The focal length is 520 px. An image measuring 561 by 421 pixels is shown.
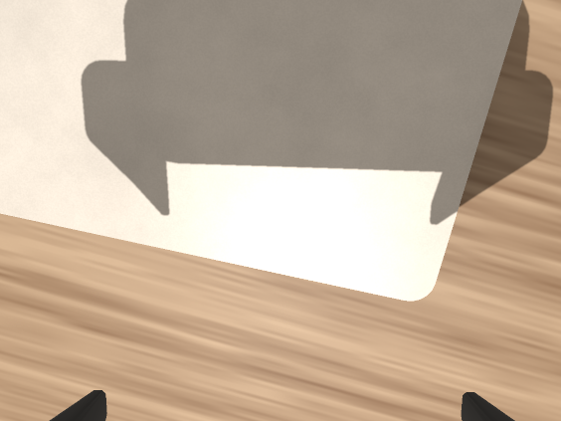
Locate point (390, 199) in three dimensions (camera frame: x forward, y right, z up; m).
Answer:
(0.221, 0.047, 0.005)

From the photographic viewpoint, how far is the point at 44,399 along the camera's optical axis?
25.8 cm

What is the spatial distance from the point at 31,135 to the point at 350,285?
0.151 m

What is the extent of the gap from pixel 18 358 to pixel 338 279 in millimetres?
158

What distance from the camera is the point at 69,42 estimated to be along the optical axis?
0.213 m

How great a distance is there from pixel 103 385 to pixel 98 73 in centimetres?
14.6

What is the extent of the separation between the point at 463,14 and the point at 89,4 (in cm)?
14.6

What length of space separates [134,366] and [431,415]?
0.143 m

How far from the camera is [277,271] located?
232mm

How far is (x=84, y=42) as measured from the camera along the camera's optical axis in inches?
8.35

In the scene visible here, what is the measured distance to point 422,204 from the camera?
221 millimetres

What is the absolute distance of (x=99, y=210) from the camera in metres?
0.230

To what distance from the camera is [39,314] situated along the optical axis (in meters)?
0.246

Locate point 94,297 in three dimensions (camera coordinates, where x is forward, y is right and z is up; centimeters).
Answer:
(24.2, -8.5, -4.0)

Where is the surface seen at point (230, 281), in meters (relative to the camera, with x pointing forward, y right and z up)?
(0.236, -0.023, -0.032)

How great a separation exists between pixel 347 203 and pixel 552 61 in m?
0.098

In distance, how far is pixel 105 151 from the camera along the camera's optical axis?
0.223 metres

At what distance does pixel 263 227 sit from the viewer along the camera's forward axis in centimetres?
22.7
